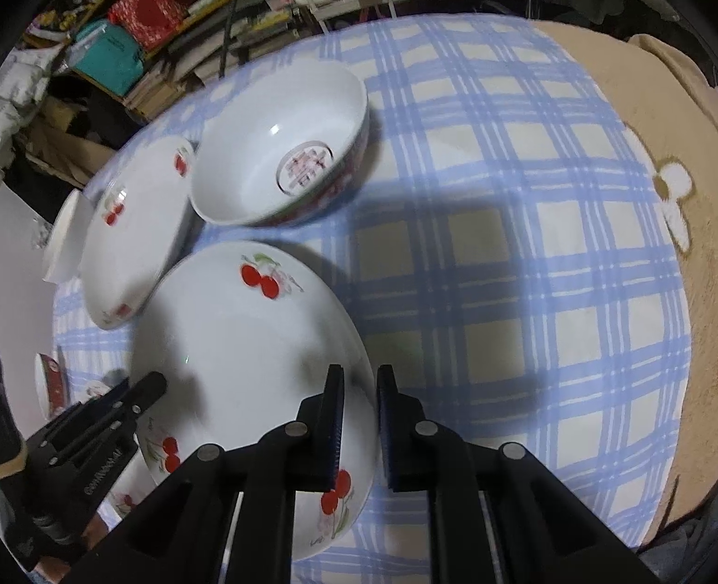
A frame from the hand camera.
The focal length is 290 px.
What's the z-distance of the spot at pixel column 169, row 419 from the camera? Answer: 15.7 cm.
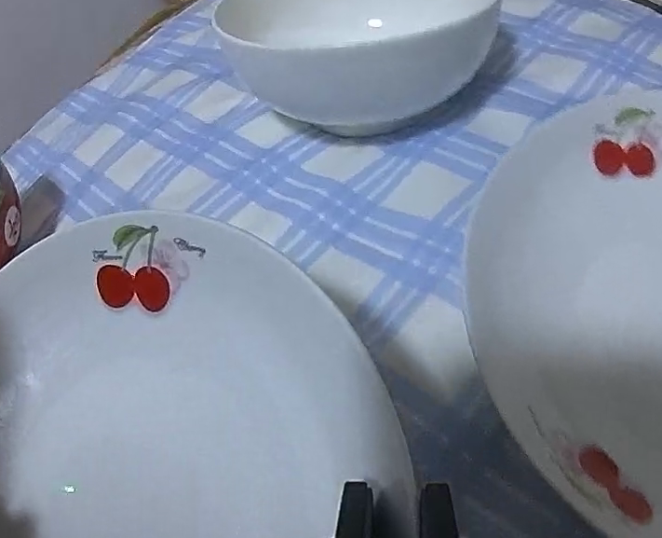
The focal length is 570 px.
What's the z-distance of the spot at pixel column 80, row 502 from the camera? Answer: 16.4 cm.
